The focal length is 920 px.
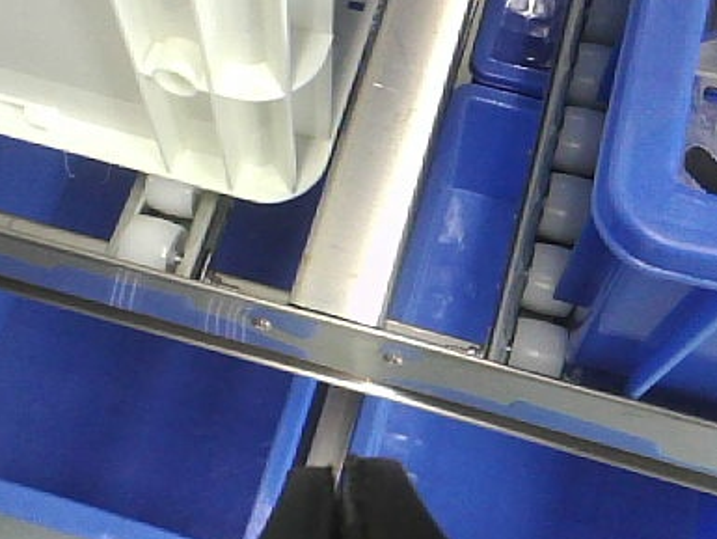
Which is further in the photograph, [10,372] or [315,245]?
[10,372]

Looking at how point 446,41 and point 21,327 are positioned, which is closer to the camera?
point 446,41

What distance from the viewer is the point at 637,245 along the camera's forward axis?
22.9cm

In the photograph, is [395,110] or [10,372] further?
[10,372]

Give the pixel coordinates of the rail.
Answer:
[308, 334]

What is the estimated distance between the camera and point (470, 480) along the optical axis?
87.1cm

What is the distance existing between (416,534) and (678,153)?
0.170 metres

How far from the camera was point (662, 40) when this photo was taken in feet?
0.804

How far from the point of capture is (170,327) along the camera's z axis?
392mm

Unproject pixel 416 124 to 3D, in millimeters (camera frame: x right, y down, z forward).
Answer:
(23, -59, 379)

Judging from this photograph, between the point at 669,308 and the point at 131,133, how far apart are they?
0.695ft

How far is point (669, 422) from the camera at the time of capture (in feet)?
1.159

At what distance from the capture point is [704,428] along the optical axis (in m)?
0.350

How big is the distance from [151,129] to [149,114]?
2.7cm

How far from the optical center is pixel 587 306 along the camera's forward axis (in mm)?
355

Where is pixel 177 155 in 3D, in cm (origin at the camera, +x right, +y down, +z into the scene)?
(-7.2, -4.5, 36.8)

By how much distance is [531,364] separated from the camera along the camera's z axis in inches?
14.60

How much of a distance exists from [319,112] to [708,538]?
1.997 feet
